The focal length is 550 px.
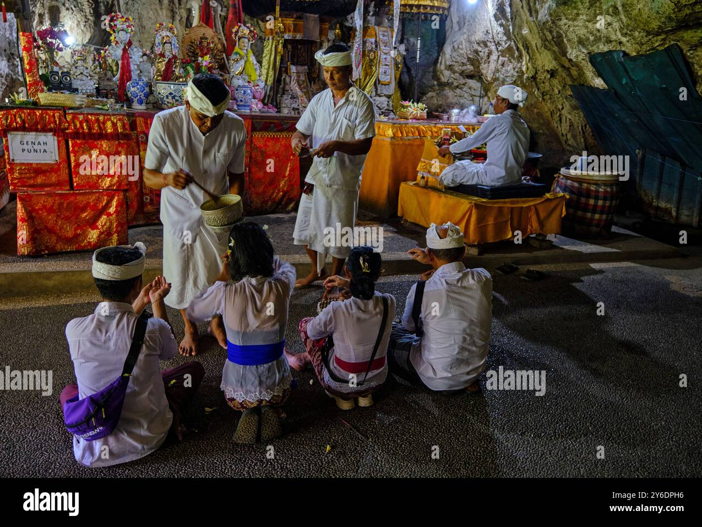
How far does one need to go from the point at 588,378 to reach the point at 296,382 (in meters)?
1.84

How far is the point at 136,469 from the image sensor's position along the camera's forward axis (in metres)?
2.39

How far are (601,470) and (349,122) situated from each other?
2.93 m

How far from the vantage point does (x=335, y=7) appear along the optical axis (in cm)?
792

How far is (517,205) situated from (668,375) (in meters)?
2.70

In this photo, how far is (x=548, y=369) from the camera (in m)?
3.55

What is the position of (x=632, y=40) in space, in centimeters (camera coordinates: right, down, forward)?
(307, -243, 595)

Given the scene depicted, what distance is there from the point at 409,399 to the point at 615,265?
3.91 meters

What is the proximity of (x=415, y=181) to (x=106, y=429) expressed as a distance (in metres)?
5.29

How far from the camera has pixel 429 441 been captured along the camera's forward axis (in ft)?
8.93

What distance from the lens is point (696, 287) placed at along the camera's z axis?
5289mm

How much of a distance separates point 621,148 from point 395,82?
3538mm

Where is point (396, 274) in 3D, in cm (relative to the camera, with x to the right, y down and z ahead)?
(44, 11, 535)

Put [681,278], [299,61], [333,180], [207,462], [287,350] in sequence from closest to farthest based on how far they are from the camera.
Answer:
[207,462], [287,350], [333,180], [681,278], [299,61]

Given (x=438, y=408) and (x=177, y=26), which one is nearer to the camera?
(x=438, y=408)

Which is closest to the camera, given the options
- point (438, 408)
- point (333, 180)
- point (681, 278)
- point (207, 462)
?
point (207, 462)

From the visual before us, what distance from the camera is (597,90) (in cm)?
739

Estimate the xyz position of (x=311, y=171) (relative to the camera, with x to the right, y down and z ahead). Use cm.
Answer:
(-32, -74, 440)

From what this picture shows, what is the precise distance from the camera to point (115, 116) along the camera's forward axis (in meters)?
5.19

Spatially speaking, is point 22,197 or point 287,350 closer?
point 287,350

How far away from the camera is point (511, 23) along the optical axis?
862 cm

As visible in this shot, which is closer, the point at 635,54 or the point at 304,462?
the point at 304,462

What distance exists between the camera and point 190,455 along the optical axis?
8.26 ft
